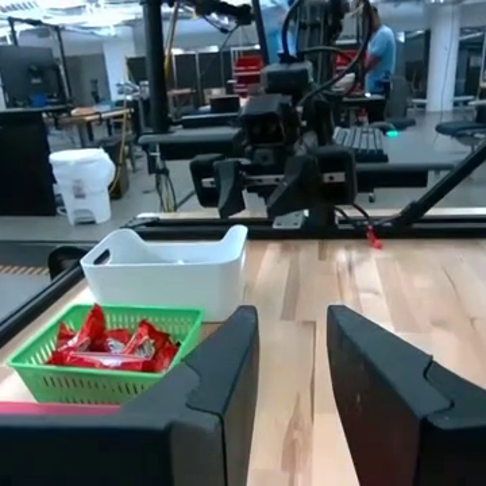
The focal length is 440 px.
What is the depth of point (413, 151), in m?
1.208
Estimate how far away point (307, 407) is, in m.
0.384
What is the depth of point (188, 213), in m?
0.968
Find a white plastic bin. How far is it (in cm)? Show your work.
Position in the image: (146, 274)
Opposite edges: (84, 273), (242, 273)
Span in pixels = 242 - 84 = 158 px
Physical span ≈ 18.5 cm
Depth = focal length * physical span / span in pixels = 440 * 18.5 / 158 = 51.5 cm
